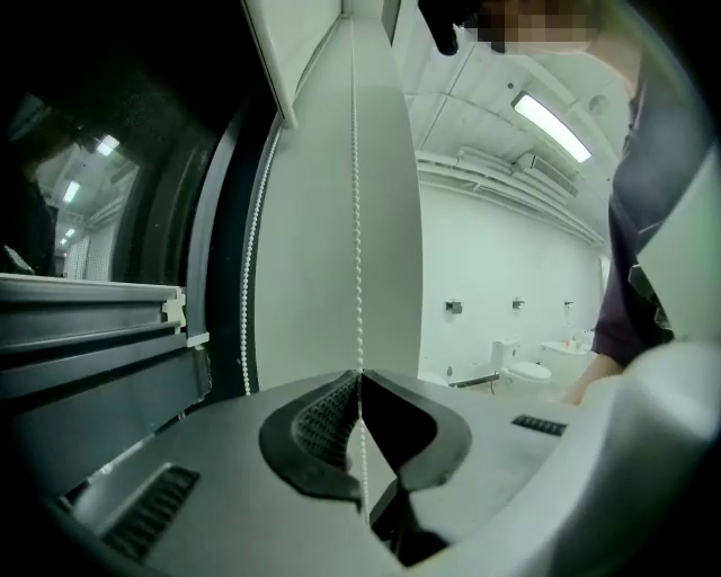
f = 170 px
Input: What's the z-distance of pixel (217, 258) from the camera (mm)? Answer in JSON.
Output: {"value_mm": 176}
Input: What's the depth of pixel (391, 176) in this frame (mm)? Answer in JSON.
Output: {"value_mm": 230}
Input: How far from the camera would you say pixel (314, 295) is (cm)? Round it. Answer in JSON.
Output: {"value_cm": 22}
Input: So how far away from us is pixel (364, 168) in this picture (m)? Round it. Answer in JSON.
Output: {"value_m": 0.23}
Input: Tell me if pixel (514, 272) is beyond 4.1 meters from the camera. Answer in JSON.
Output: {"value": false}
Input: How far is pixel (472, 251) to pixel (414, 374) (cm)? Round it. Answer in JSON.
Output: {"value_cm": 243}
